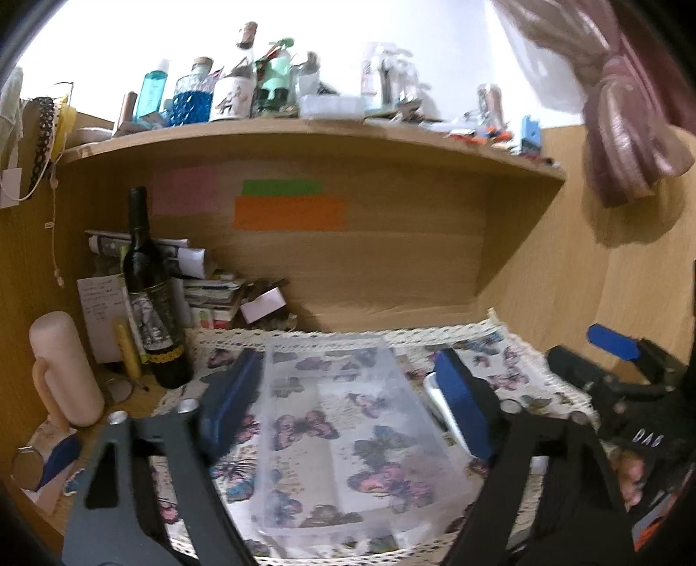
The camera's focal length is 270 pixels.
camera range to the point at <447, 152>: 11 inches
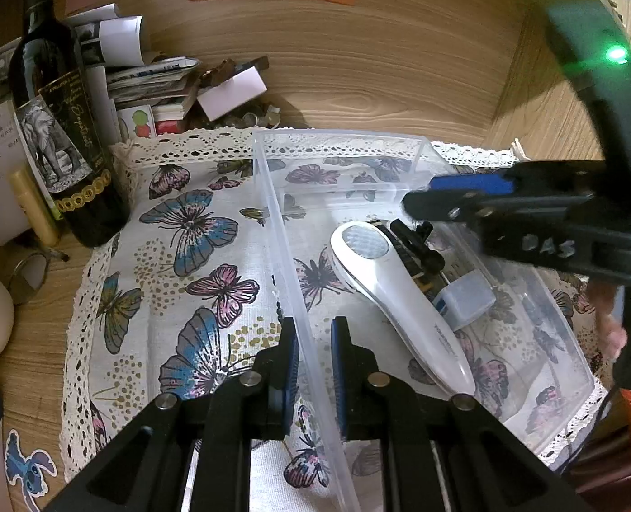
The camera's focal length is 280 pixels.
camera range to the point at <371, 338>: 7 inches
